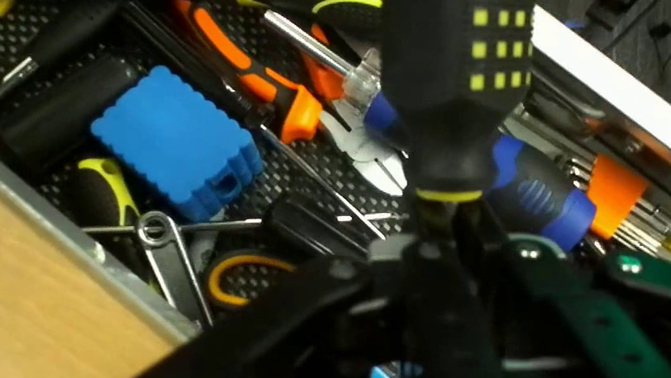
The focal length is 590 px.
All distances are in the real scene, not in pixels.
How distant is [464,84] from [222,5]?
27.9 cm

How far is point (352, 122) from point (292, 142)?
38 mm

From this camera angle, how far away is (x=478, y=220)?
152mm

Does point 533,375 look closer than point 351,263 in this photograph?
Yes

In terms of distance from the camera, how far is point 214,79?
0.36 meters

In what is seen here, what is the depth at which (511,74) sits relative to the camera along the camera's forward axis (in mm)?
145

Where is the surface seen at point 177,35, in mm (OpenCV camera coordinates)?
(-97, -95, 375)

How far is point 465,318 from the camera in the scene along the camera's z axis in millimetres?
92

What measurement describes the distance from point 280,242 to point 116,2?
7.22 inches

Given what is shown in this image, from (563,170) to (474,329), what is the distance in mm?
289

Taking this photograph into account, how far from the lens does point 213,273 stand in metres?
0.33

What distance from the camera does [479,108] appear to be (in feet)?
0.47

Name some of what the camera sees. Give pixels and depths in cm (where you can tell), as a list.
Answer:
- blue block (177, 139)
- stubby black screwdriver (455, 54): 13.9 cm
- open drawer (618, 84): 34.3 cm

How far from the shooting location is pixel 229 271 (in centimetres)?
33.7

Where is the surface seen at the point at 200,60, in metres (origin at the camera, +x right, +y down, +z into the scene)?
(-0.083, -0.079, 0.370)

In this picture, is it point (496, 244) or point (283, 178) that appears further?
point (283, 178)

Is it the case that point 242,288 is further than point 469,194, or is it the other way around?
point 242,288

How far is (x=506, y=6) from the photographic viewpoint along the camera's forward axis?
139 millimetres
